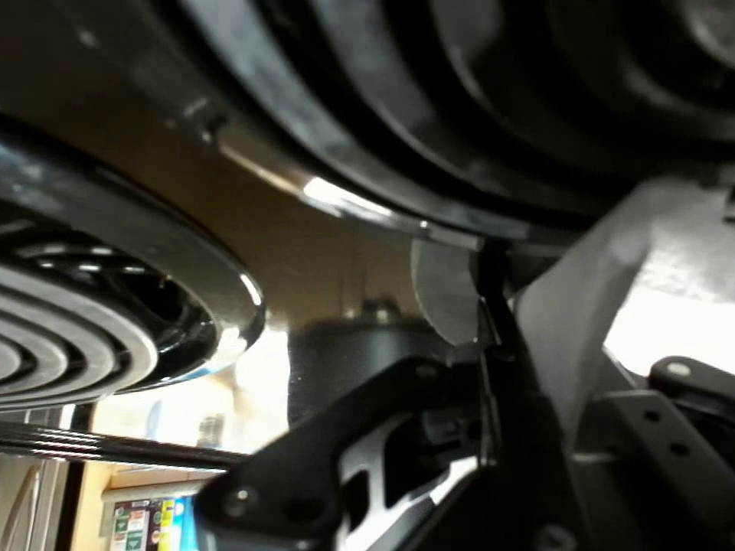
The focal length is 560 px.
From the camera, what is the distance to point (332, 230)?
13.2 centimetres

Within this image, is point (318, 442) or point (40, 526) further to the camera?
point (40, 526)

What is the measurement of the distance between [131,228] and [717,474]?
0.112 m

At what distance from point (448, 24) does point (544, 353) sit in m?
0.083

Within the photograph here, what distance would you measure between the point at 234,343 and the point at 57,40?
12.6 centimetres

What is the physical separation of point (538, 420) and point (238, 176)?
0.070 meters

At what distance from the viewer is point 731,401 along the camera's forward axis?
0.104m

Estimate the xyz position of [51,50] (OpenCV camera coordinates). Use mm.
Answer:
(-41, -30, 78)

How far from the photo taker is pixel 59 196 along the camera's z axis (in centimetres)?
10.4

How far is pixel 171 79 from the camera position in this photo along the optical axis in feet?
0.261

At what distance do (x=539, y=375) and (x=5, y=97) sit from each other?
11.0 cm

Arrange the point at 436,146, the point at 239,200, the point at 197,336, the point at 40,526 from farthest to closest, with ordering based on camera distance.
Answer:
the point at 40,526, the point at 197,336, the point at 239,200, the point at 436,146

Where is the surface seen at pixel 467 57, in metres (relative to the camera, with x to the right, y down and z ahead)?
(0.013, -0.028, 0.070)

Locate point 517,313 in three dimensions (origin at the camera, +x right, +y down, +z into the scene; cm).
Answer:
(3.8, 1.0, 14.0)

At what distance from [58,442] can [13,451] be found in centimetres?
2.4

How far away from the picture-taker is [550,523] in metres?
0.071

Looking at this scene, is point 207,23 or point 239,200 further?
point 239,200

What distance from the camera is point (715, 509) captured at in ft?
0.237

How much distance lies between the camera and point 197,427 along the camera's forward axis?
327 mm

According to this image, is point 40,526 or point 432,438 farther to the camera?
point 40,526

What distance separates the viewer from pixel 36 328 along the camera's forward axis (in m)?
0.149

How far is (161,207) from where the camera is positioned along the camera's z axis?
11.5 centimetres

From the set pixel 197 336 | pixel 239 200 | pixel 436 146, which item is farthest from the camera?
pixel 197 336
